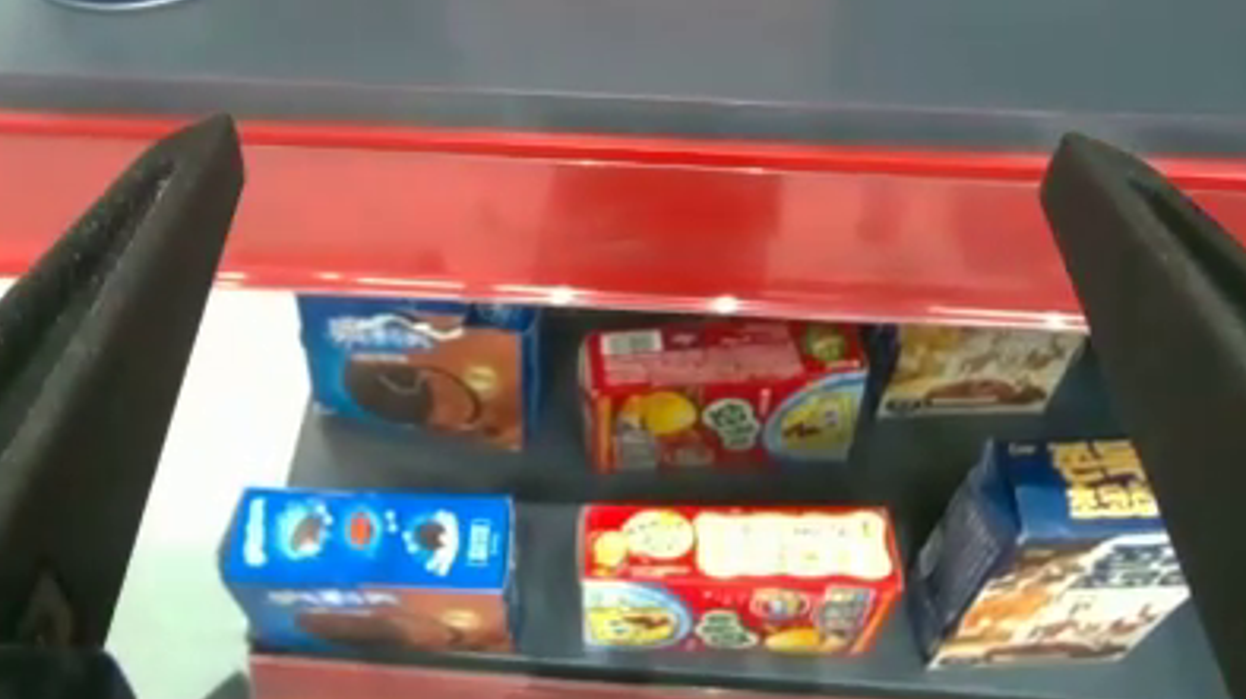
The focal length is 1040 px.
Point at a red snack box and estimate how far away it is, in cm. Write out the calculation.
Pixel: (703, 577)
Edges: (582, 577), (899, 583)
Apparent size = sqrt((899 - 582)^2 + (583 - 577)^2) = 317 px
Physical size ≈ 14.6 cm
Depth = focal length * physical size / apparent size = 1040 * 14.6 / 317 = 47.9 cm
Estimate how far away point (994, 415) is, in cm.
58.8
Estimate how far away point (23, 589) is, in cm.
7.8
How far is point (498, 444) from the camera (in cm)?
60.5
